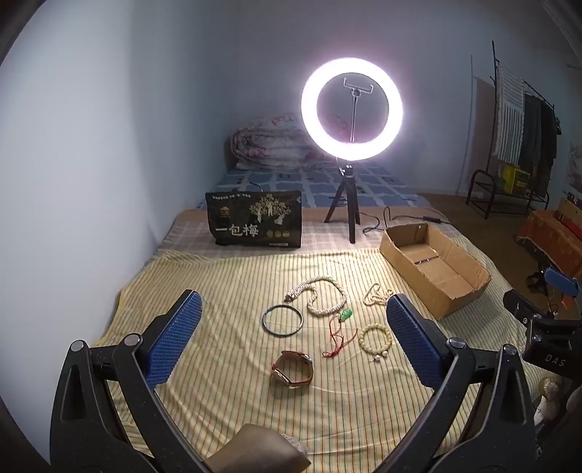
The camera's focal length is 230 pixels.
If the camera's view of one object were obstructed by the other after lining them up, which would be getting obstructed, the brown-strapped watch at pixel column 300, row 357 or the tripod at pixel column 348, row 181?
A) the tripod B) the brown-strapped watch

A) the tripod

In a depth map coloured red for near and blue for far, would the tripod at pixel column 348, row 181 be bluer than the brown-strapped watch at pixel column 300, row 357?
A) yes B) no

A) yes

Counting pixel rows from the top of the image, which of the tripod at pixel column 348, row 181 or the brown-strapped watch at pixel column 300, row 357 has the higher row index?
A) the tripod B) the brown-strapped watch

B) the brown-strapped watch

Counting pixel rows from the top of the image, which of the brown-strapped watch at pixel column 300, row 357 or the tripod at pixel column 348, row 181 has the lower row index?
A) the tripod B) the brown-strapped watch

A) the tripod

